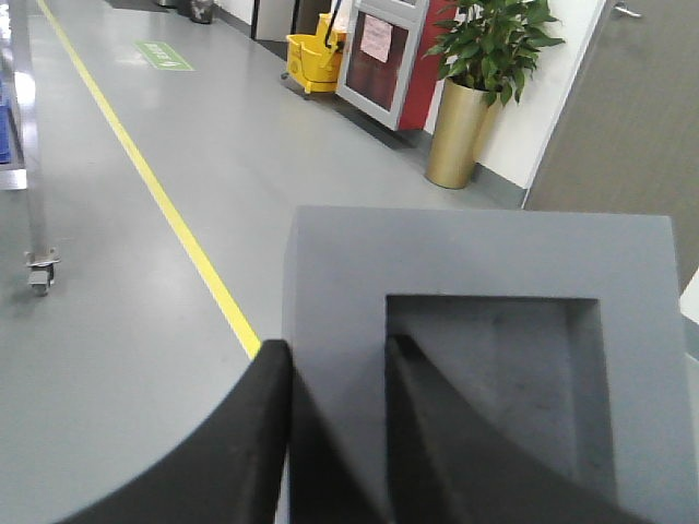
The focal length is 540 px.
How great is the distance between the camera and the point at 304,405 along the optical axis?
116mm

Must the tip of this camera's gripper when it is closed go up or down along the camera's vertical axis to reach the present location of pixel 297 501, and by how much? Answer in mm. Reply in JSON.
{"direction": "down", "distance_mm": 24}

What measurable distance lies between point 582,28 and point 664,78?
42.3 cm

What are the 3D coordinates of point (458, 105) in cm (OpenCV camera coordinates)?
(58.8, -66.9, 266.0)

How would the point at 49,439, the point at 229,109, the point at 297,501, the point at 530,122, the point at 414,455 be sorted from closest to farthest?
the point at 414,455, the point at 297,501, the point at 49,439, the point at 530,122, the point at 229,109

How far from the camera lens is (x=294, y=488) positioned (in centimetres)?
11.3

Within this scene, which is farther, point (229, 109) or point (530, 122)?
point (229, 109)

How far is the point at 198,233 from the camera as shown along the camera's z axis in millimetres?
2052

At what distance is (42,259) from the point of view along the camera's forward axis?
1588 millimetres

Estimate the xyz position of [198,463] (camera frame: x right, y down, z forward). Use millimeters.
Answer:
(-19, 29, 72)

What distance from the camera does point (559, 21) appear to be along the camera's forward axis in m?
2.465

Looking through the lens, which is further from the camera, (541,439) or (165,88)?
(165,88)

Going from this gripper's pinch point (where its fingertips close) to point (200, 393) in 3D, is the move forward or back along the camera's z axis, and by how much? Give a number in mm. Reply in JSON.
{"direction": "forward", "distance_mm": 1267}

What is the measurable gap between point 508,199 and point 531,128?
1.248 ft

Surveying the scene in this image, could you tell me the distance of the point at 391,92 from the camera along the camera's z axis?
10.538ft

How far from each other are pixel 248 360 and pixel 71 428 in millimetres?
463

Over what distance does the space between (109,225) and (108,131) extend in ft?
3.049

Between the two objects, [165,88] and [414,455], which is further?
[165,88]

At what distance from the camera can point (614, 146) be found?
2.386 metres

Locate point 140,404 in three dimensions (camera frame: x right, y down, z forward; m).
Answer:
(-0.484, 0.399, 1.326)

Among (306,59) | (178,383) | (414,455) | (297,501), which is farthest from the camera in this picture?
(306,59)

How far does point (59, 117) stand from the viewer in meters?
2.749

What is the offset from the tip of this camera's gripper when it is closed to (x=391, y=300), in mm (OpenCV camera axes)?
(13, -15, 12)

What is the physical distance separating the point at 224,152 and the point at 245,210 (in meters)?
0.613

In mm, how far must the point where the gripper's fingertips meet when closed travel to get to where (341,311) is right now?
14

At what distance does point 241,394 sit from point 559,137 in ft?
9.019

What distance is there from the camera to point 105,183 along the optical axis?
224.5 centimetres
